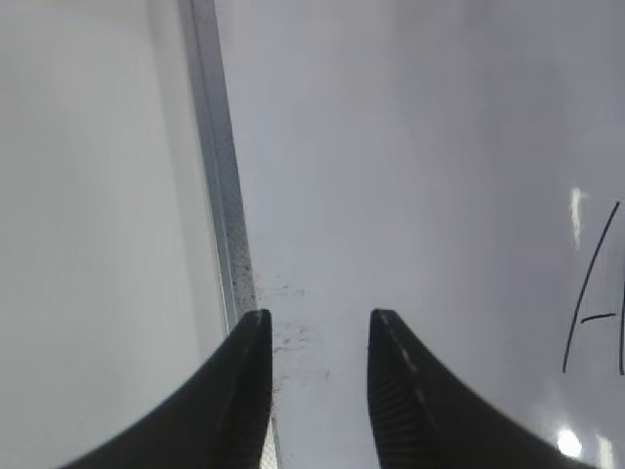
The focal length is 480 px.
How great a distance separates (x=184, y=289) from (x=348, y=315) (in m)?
0.091

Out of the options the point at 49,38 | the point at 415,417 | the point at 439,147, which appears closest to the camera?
the point at 415,417

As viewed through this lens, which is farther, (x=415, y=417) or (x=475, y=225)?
(x=475, y=225)

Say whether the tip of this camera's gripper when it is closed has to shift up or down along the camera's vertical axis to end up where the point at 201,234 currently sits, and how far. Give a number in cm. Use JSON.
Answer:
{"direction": "up", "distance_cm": 2.7}

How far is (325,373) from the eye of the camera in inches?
10.68

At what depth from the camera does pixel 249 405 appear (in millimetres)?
85

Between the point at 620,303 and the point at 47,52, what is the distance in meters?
0.359

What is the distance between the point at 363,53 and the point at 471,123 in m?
0.075

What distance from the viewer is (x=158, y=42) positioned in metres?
0.245

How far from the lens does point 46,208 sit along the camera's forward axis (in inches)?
9.40

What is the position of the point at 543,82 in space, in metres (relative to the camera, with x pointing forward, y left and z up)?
(0.289, -0.138, 0.081)

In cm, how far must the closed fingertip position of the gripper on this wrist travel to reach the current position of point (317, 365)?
15.7

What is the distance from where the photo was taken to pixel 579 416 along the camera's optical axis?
0.307 meters

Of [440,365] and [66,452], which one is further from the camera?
[66,452]

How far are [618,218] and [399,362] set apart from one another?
0.915ft

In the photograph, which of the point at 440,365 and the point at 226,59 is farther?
the point at 226,59

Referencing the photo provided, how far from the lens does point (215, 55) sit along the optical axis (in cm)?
25.0

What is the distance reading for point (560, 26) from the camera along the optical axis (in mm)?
289

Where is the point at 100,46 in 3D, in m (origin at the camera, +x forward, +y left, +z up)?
(0.239, 0.105, 0.085)

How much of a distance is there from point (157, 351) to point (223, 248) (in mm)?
63

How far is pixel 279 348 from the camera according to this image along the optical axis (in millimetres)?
265

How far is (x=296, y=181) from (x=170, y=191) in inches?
2.62

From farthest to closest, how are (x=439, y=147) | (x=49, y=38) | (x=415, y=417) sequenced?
(x=439, y=147) > (x=49, y=38) > (x=415, y=417)

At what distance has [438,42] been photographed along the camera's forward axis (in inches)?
10.79

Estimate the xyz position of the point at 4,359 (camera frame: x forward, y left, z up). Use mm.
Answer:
(238, 152, -69)

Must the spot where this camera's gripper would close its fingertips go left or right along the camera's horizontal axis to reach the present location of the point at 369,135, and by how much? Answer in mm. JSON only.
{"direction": "right", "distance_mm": 29}

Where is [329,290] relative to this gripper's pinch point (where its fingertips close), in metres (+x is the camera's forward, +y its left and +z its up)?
(0.149, -0.007, -0.005)
